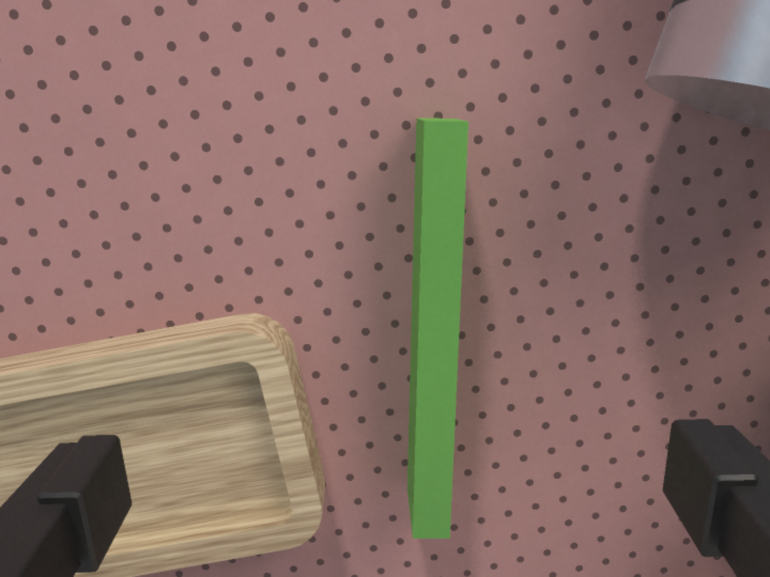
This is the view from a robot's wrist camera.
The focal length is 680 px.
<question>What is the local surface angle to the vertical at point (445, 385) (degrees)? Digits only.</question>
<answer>90</answer>
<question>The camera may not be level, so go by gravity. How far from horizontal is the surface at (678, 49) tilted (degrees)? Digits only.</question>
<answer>83</answer>
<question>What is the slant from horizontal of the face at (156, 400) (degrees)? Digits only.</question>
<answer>0</answer>
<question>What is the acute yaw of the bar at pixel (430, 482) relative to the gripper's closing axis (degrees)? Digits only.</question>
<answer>88</answer>
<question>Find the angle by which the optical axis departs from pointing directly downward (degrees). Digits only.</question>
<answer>16</answer>
